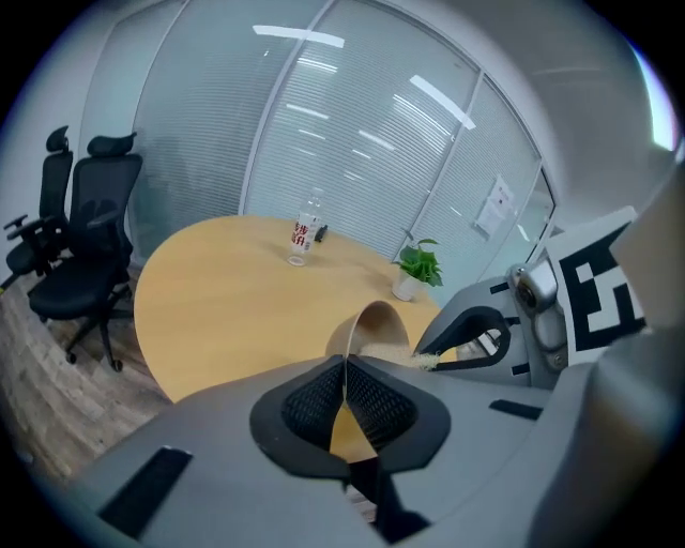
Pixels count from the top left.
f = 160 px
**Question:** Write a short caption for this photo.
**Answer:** A gripper's view of a wooden table with a clear bottle and a potted plant, in an office with glass partitions.

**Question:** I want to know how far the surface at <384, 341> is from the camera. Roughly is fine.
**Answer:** Approximately 16 centimetres

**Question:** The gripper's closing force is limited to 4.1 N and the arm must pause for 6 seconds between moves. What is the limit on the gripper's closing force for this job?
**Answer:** The gripper's closing force is limited to 4.1 N.

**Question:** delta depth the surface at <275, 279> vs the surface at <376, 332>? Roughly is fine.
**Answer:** Approximately 22 centimetres

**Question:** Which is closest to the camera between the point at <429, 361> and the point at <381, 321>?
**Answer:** The point at <429, 361>

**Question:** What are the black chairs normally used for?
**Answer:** They are normally used for sitting on, such as at a desk or table.

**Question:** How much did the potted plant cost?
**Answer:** Can't tell from the photo.

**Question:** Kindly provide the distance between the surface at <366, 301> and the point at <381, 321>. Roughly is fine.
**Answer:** Approximately 30 centimetres

